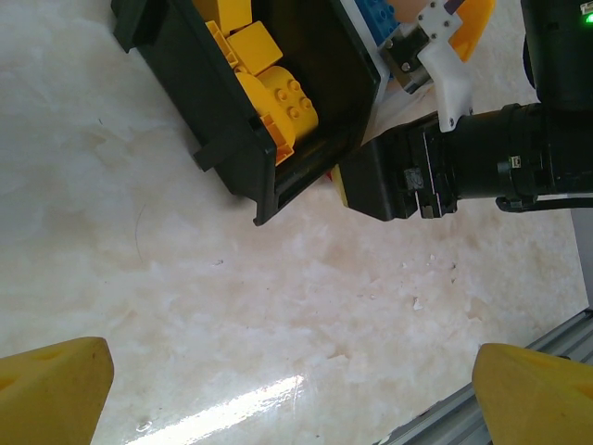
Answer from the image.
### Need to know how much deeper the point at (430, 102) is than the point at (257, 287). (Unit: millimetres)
161 mm

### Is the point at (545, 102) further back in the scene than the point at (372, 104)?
No

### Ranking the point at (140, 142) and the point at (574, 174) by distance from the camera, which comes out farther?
The point at (140, 142)

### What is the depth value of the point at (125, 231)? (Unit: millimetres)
223 mm

